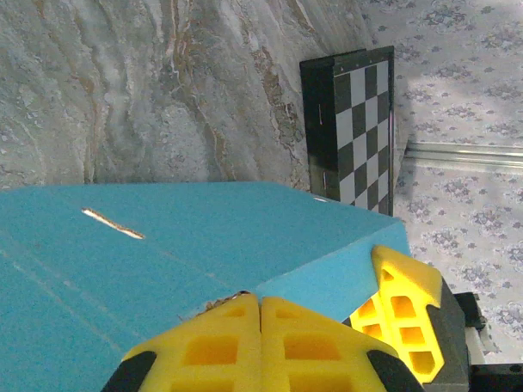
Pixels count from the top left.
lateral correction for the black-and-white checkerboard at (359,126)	5.1 inches right
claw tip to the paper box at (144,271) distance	1.5 inches
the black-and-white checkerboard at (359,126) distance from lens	16.6 inches
